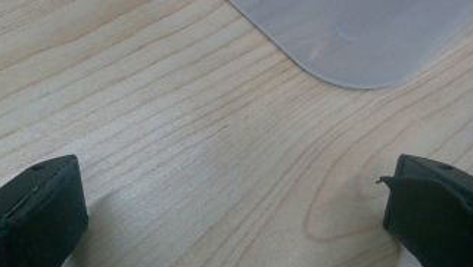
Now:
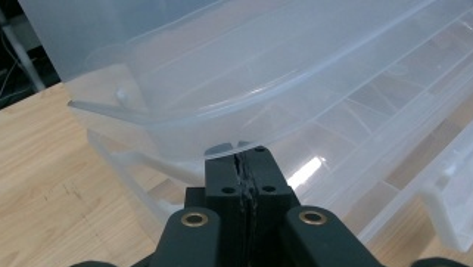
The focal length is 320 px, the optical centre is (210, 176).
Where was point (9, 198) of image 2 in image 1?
out of view
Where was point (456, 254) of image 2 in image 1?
out of view
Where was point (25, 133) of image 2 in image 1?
out of view
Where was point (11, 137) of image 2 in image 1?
out of view
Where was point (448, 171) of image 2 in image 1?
out of view
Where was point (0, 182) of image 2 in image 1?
out of view
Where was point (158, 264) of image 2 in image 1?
on the gripper
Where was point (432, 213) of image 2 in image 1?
out of view
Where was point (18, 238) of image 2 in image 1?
out of view
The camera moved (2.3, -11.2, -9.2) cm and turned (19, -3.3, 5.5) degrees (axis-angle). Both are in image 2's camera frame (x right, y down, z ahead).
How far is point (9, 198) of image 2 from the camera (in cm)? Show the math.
Same point in image 1: out of view, so can't triangulate
Depth ≈ 32.1 cm
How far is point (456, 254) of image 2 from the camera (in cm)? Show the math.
Same point in image 1: out of view, so can't triangulate
Depth ≈ 24.1 cm
